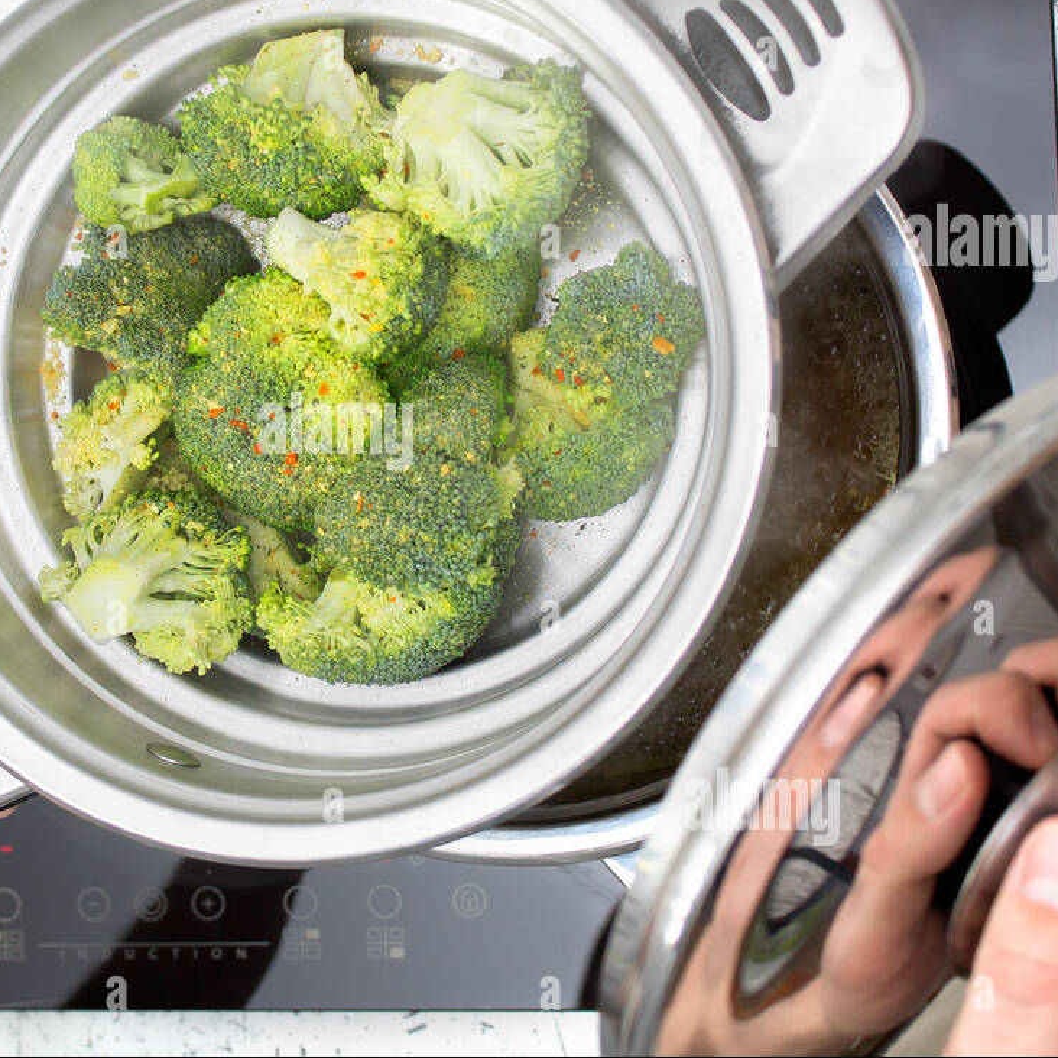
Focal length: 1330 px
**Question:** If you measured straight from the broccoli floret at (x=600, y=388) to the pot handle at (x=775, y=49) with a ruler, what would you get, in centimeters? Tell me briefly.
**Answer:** About 8.9 cm apart.

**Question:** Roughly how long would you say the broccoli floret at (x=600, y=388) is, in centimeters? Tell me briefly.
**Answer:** Best guess, 7.4 cm.

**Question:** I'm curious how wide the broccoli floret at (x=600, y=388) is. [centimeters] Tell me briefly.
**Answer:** The broccoli floret at (x=600, y=388): about 4.4 cm.

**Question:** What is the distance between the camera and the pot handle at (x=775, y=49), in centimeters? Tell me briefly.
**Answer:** I'd say 31.2 cm.

